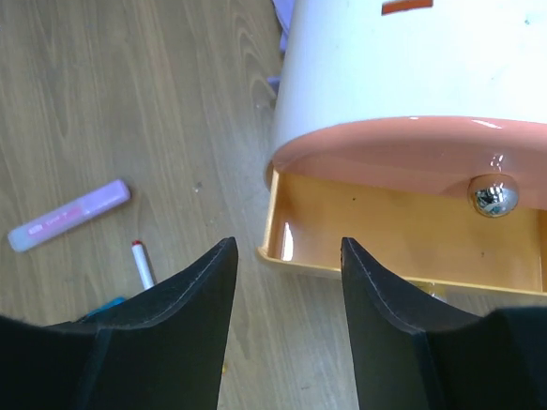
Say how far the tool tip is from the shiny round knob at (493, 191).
0.102 metres
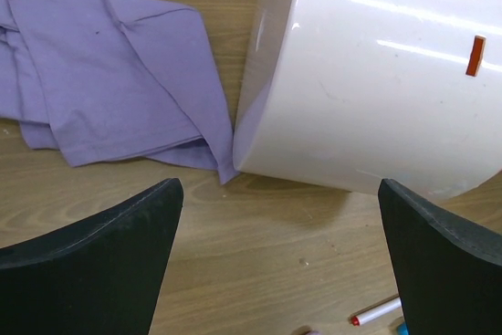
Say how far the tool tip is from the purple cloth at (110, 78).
0.264 metres
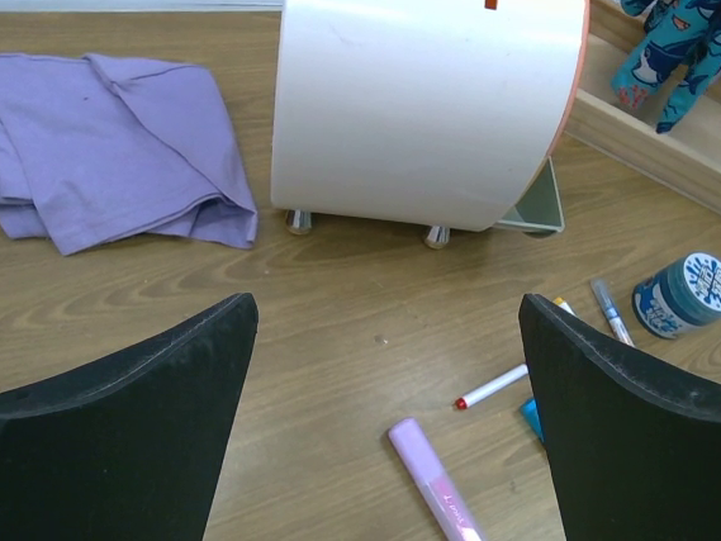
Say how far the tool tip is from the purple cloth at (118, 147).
0.342 metres
